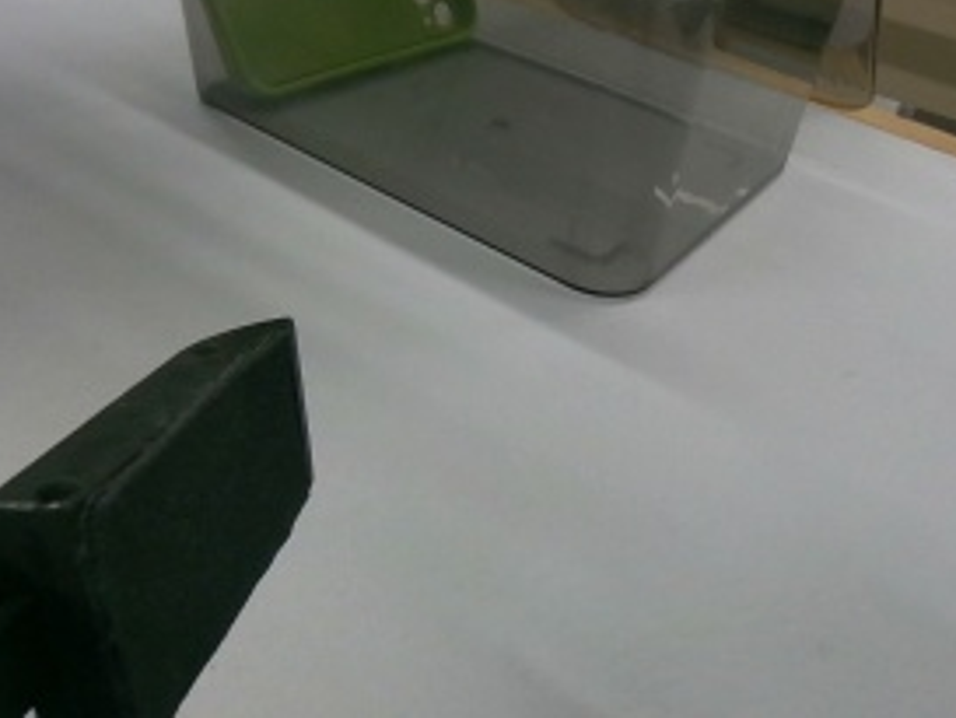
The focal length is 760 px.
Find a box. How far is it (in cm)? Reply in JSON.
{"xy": [548, 47], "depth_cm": 21.7}
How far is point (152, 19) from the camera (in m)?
0.391
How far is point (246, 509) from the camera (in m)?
0.077
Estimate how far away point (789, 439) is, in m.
0.212
